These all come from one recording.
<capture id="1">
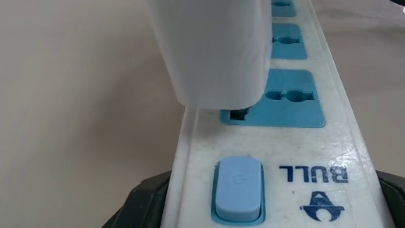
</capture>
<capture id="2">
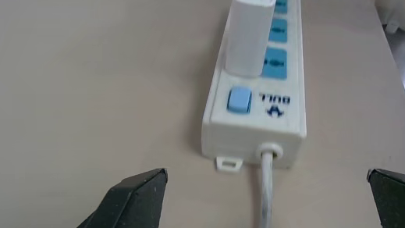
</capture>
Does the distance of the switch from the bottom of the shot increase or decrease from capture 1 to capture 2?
Increase.
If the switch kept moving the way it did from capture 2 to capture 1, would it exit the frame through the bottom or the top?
The bottom.
